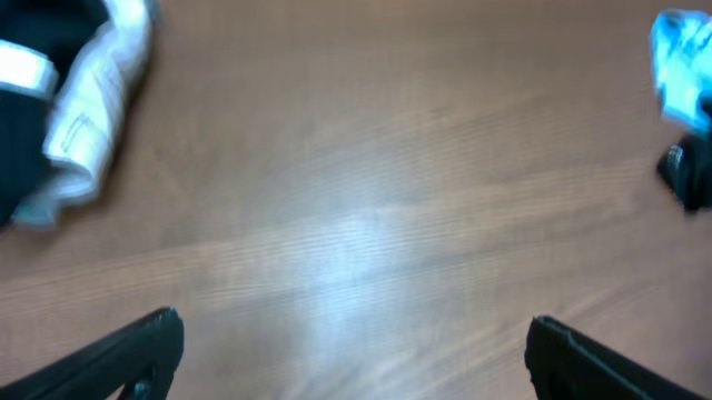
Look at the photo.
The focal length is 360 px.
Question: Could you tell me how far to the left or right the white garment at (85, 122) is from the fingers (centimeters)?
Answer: Looks like 23.9 centimeters to the left.

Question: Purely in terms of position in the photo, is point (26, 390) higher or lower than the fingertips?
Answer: In the photo, point (26, 390) appears lower than the fingertips.

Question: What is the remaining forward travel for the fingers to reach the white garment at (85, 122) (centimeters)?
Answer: The white garment at (85, 122) is 24.1 centimeters ahead.

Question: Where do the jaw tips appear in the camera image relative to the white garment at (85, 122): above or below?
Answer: In the camera image, the jaw tips are below the white garment at (85, 122).

